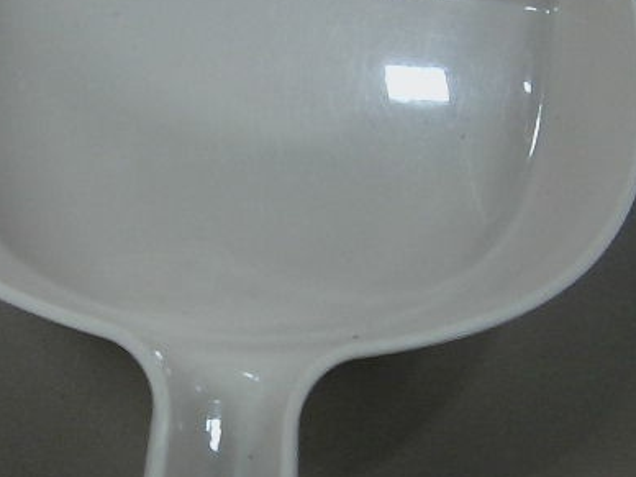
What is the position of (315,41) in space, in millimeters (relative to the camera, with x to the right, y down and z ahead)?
(-1, -66, 256)

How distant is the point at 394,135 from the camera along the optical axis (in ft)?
0.825

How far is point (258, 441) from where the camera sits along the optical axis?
0.547ft

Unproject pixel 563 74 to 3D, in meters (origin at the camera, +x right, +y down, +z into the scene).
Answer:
(0.082, -0.055, 0.261)

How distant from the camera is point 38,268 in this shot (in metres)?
0.222

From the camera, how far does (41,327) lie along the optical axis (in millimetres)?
219

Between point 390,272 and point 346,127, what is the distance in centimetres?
5.0

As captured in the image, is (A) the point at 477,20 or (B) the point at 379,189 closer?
(B) the point at 379,189

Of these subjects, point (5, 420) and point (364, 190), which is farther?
point (364, 190)

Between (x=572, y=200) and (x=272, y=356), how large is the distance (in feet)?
0.329

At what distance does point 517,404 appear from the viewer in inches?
9.28

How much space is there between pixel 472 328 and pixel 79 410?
11.5 cm

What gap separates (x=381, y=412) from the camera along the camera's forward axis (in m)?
0.228

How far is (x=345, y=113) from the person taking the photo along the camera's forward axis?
25.1cm

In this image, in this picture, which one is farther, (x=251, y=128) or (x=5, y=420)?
(x=251, y=128)

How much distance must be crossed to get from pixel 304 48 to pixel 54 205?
0.096 m

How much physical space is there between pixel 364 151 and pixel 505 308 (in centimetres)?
8.9

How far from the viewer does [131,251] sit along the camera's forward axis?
8.98 inches

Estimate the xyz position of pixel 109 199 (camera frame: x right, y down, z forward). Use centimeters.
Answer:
(-6.4, -1.2, 23.1)

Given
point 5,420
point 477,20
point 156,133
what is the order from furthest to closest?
point 477,20, point 156,133, point 5,420

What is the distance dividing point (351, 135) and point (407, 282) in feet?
0.169

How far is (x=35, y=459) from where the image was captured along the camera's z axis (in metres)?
0.210

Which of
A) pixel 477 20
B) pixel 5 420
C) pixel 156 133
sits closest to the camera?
pixel 5 420
